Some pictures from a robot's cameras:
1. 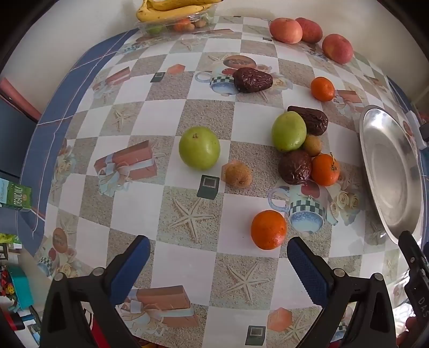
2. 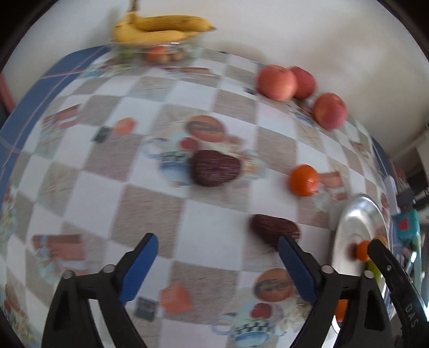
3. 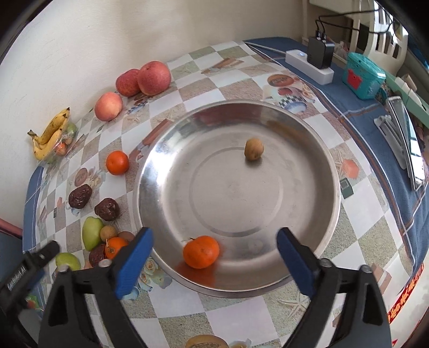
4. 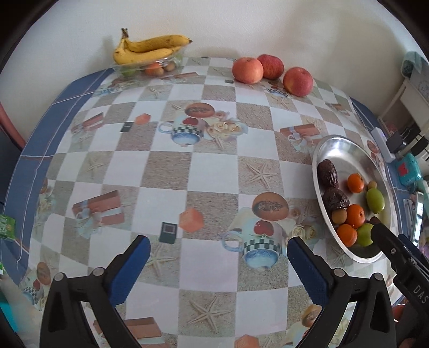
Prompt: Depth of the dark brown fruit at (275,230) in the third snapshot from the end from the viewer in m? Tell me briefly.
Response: Estimated at 0.145 meters.

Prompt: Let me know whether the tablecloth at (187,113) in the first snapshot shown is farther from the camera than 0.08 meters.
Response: yes

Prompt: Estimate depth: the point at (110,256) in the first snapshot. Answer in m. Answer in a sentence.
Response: It's 0.160 meters away.

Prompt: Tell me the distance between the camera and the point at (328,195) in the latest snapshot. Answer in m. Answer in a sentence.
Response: It's roughly 0.194 meters from the lens.

